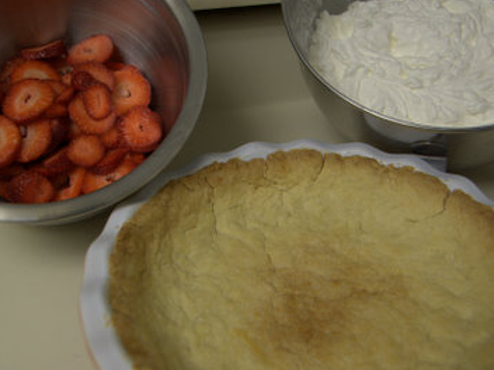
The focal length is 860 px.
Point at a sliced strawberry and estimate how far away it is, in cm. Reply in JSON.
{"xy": [108, 177], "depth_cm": 56.9}
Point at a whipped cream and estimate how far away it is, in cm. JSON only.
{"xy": [438, 59], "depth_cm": 62.1}
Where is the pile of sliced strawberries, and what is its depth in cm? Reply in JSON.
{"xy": [48, 122], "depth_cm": 57.8}
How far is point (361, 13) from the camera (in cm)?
65.4
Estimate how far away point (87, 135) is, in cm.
58.1
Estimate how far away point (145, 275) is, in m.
0.522
